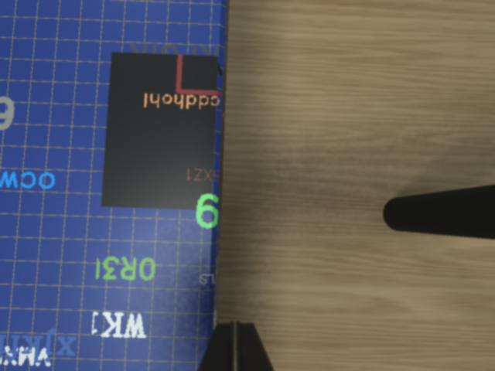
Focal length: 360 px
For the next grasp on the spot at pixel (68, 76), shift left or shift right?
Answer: left
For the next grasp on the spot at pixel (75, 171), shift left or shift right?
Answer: left
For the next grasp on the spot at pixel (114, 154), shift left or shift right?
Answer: left
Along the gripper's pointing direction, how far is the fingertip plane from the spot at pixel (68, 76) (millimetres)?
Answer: 62 mm
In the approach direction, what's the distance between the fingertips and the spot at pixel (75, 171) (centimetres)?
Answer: 5.3 cm
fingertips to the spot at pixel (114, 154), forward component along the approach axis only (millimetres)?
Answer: 54 mm
